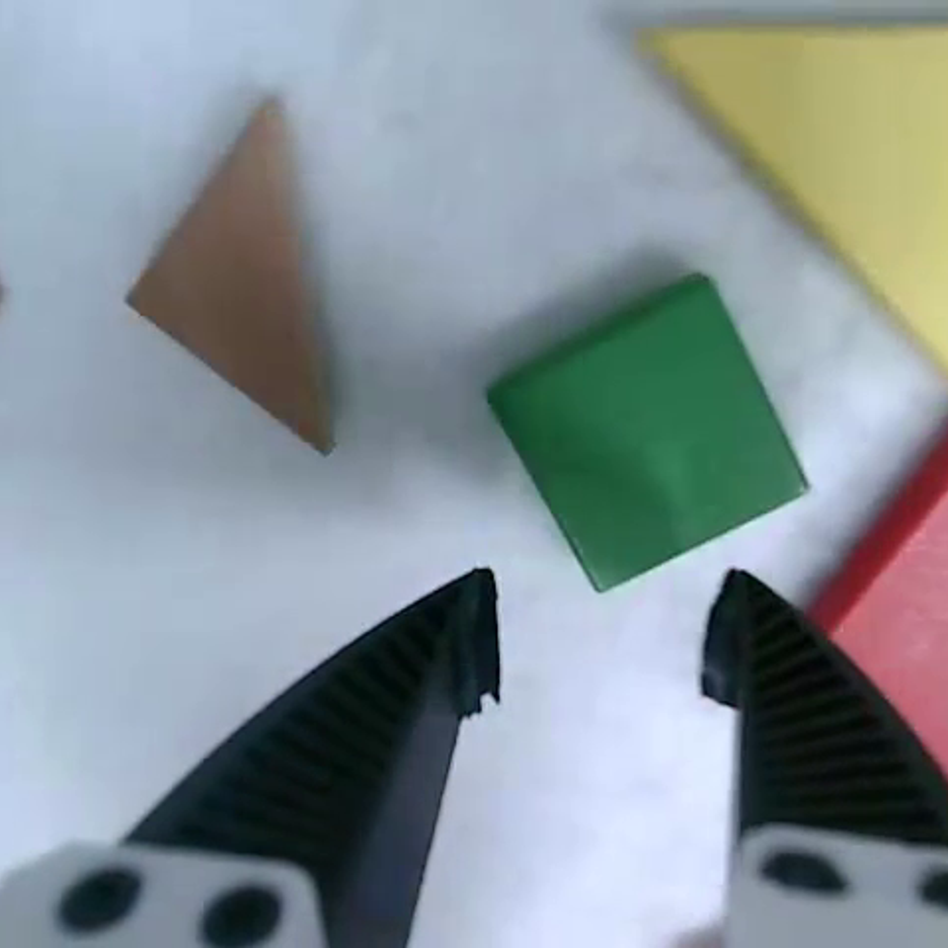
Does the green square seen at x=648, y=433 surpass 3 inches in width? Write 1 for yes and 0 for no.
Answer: 0
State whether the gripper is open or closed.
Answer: The gripper is open.
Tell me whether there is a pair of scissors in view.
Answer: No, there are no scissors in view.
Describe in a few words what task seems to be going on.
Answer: Picking up coloured blocks
